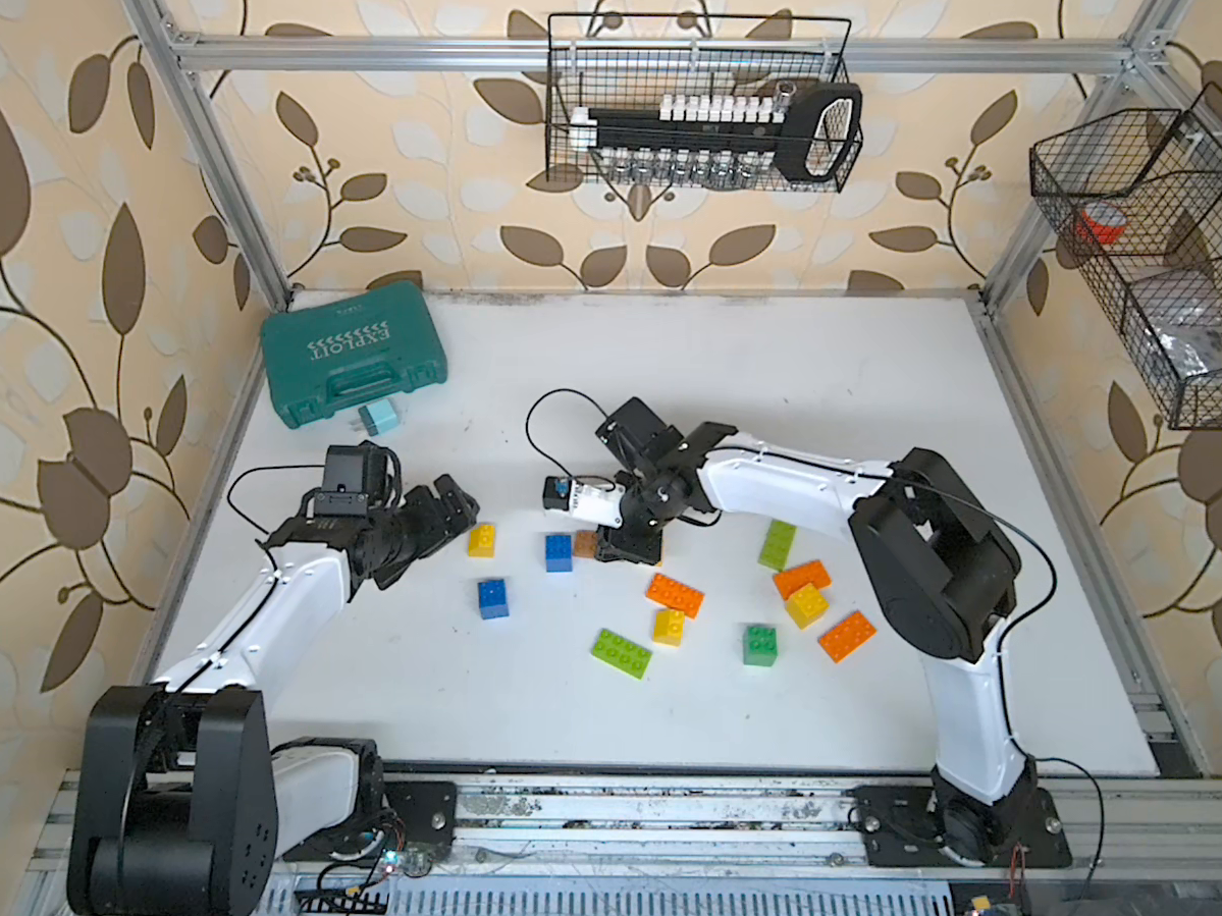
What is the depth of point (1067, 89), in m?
0.99
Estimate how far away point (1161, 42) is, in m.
0.90
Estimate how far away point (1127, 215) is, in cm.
88.4
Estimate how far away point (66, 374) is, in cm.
78.8
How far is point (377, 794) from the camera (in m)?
0.69
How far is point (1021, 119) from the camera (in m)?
1.02
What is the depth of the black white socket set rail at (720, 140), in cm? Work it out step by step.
Edges: (716, 94), (723, 187)
Actual span ≈ 11.0 cm
Apparent span = √((723 - 716)² + (187 - 94)²) = 93 px
Focal length ≈ 750 px
Depth = focal length · actual span / apparent span = 750 · 11.0 / 93 = 88.7 cm
